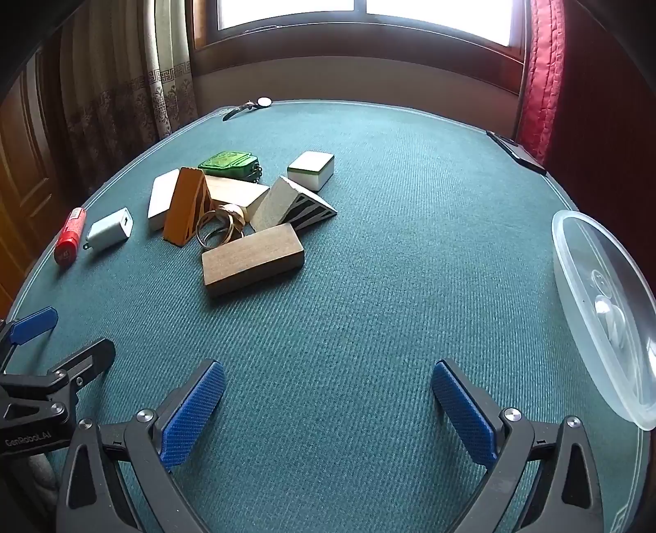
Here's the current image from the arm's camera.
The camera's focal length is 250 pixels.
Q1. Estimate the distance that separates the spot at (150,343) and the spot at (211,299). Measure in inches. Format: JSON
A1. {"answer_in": 1.9}

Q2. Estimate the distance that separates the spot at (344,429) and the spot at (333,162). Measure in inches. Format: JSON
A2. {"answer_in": 8.1}

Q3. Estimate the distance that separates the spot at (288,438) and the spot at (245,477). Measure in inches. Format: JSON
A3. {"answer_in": 1.1}

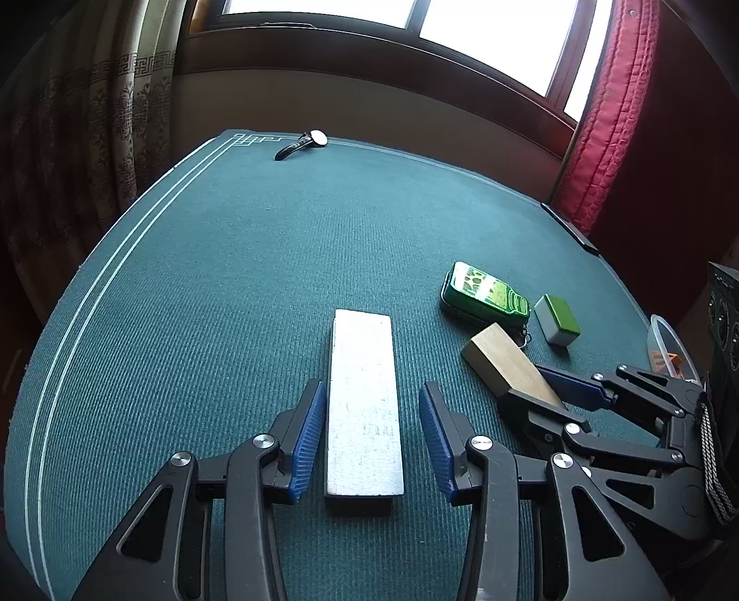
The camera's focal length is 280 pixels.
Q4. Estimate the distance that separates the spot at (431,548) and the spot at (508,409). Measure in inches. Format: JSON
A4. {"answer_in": 3.3}

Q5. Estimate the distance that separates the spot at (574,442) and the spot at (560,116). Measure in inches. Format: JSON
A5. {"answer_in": 37.7}

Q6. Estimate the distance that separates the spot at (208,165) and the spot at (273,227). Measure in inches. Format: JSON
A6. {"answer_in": 6.9}

